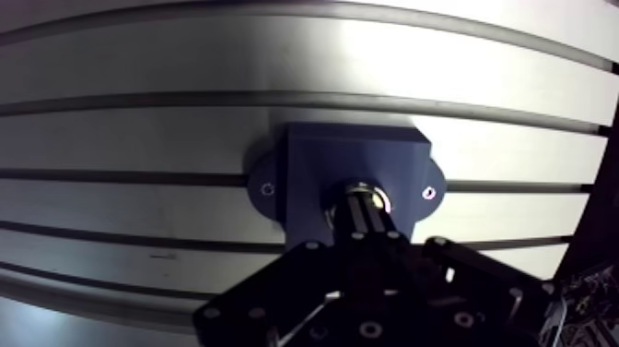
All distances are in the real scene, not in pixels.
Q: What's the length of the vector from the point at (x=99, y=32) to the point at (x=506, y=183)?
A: Close to 280 mm.
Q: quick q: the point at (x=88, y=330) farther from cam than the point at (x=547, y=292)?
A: yes
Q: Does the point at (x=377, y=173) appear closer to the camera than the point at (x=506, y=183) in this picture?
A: yes
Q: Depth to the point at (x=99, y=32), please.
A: Depth: 167 mm.
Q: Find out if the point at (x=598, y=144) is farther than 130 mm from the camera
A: yes
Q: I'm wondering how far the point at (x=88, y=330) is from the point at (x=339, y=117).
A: Roughly 283 mm.
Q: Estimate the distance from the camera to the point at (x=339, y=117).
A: 192 mm or so.
